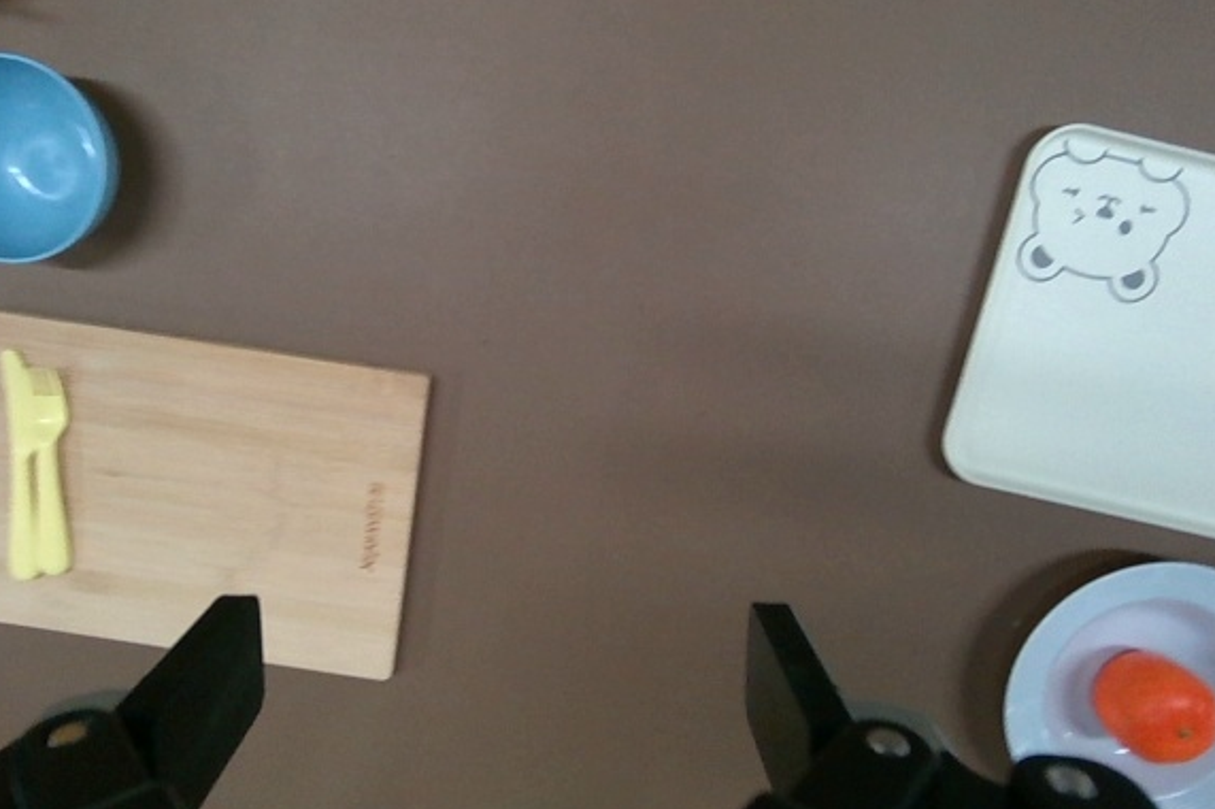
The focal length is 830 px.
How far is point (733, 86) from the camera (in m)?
0.58
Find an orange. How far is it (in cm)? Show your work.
Position in the image: (1158, 710)
Edge pixels: (1129, 747), (1182, 667)
Size in pixels = sqrt((1182 - 1129)^2 + (747 - 667)^2) = 96 px
Actual size ≈ 6.9 cm
Distance = focal length * actual size / size in pixels = 830 * 6.9 / 96 = 59.7 cm
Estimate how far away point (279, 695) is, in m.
0.64
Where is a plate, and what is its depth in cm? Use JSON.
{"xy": [1169, 609], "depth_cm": 61.4}
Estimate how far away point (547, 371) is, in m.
0.60
